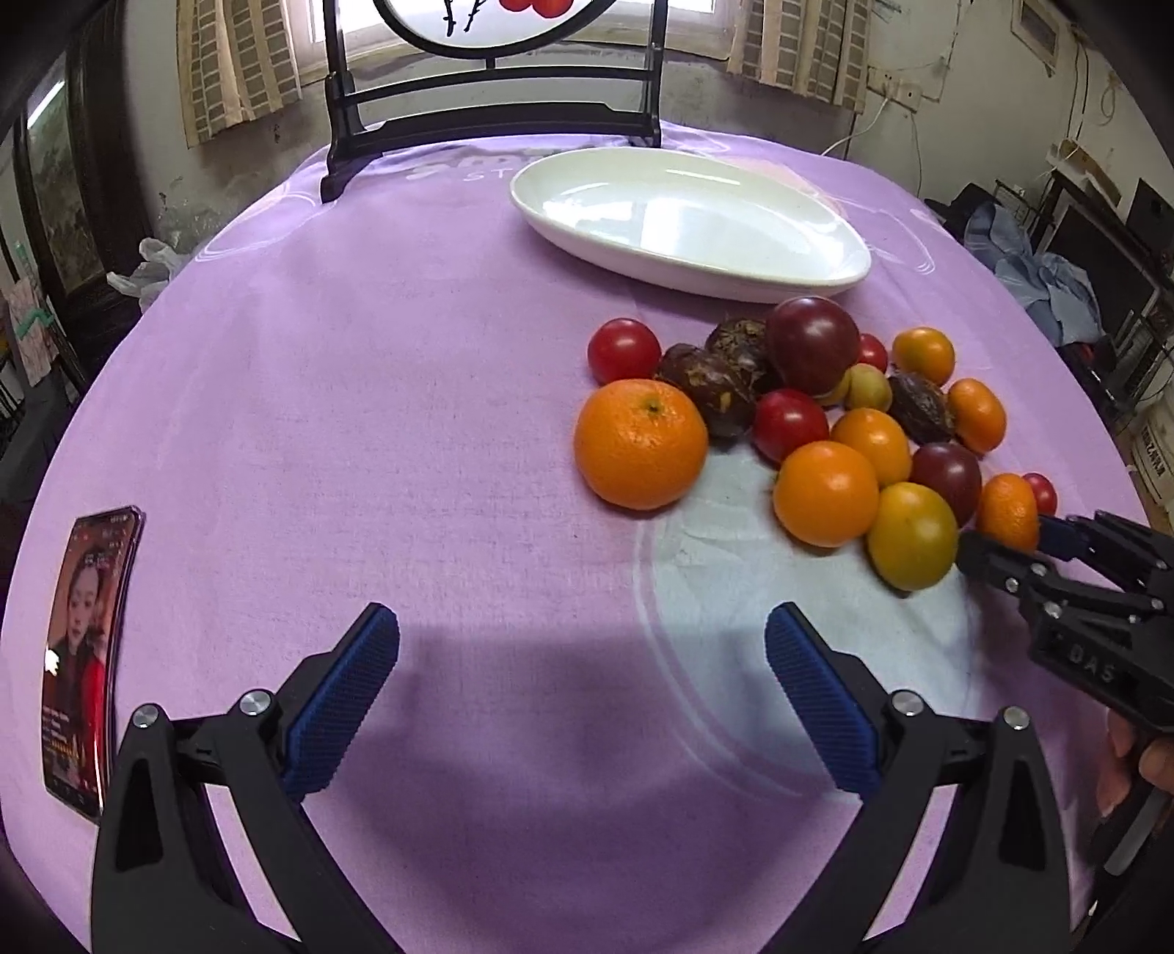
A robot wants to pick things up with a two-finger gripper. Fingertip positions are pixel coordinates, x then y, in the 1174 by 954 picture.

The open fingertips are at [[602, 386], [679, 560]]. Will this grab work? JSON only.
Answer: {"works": true}

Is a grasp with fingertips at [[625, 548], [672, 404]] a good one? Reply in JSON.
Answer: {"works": false, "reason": "blocked"}

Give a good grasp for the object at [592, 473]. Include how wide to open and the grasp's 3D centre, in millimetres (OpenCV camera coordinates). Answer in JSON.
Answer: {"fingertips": [[555, 481], [719, 477]], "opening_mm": 59, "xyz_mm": [21, -1, 156]}

